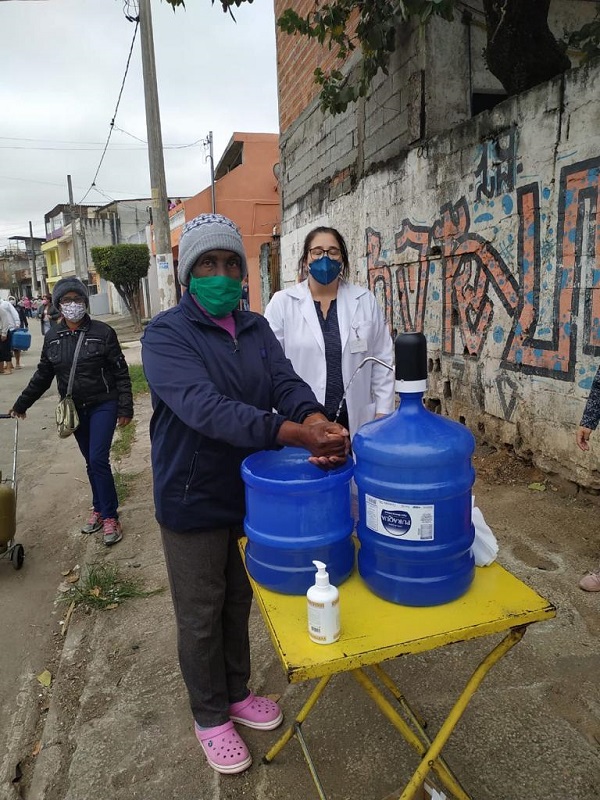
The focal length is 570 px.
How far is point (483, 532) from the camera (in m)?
1.73
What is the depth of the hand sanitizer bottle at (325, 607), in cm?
142.0
